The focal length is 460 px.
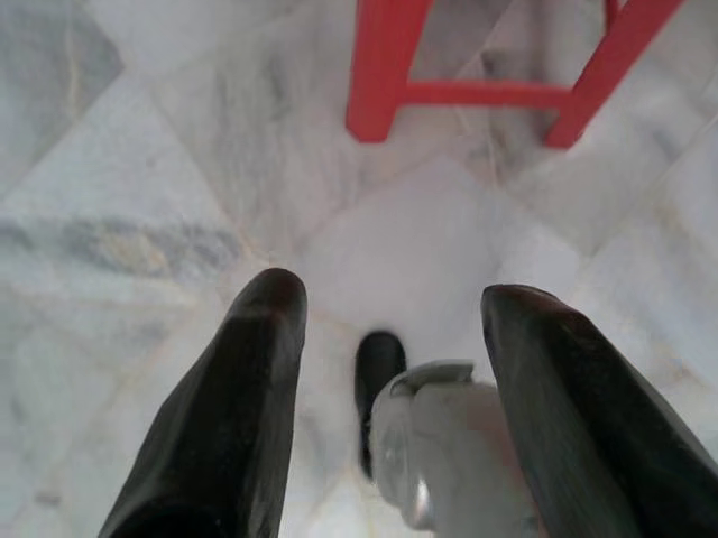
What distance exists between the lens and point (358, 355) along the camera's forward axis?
62.4 cm

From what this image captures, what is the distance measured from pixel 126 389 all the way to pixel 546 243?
61.9 centimetres

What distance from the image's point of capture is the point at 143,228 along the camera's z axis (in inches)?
25.56

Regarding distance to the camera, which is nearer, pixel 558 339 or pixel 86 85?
pixel 558 339

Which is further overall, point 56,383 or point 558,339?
point 56,383

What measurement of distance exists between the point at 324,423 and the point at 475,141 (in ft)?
1.48

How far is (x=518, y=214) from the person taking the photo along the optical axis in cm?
65.3

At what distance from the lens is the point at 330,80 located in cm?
67.3

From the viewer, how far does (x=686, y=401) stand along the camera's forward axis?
2.083ft

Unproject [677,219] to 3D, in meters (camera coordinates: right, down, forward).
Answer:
(0.457, -0.076, 0.658)

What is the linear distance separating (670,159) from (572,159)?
0.15m

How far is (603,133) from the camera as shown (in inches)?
26.35

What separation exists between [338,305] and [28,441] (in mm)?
457

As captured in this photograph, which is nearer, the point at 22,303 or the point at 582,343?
the point at 582,343

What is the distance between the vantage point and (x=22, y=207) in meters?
0.66

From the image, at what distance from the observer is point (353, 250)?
64.4 centimetres

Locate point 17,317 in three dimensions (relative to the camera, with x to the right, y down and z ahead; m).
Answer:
(-0.481, 0.065, 0.635)

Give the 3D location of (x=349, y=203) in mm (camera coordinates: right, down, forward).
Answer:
(-18, -96, 652)

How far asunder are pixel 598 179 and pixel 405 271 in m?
0.31

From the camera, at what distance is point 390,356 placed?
1.993ft
